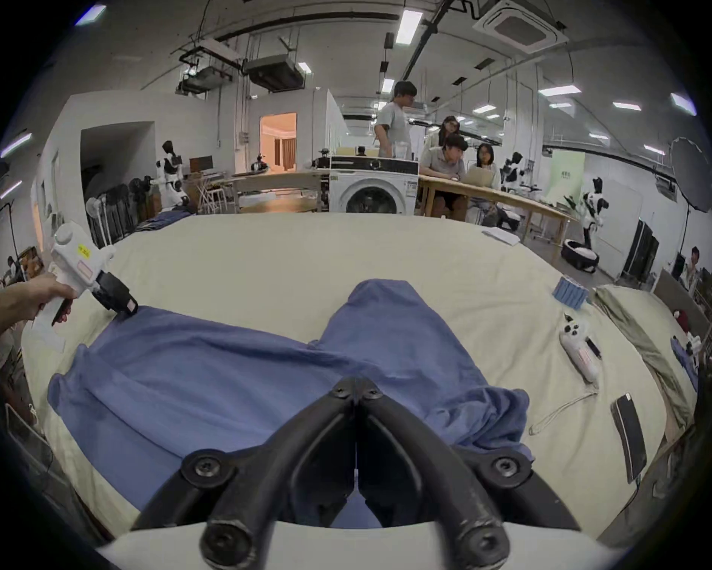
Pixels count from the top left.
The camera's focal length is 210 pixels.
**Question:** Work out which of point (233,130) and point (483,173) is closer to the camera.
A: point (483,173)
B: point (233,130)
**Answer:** A

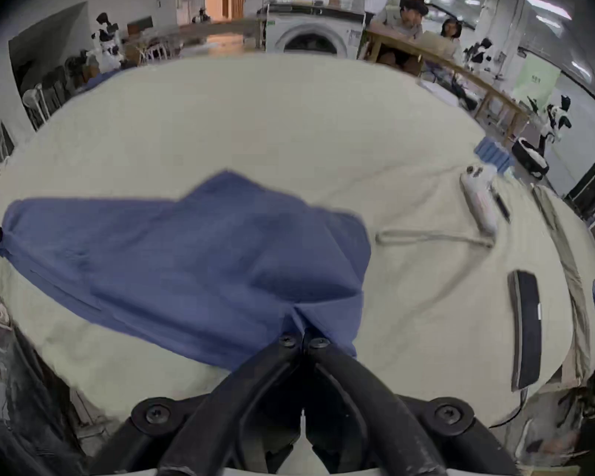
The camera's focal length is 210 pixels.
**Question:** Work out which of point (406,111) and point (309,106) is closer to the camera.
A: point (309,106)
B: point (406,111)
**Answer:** A

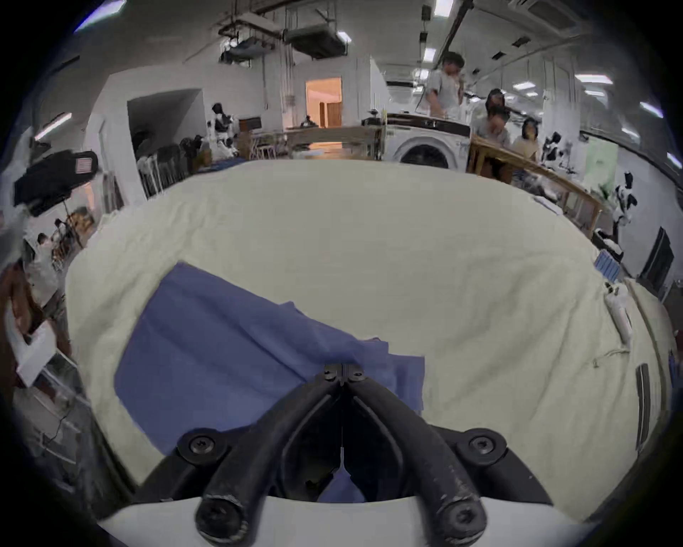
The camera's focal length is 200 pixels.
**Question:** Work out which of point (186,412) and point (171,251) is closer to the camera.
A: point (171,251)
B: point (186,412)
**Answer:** B

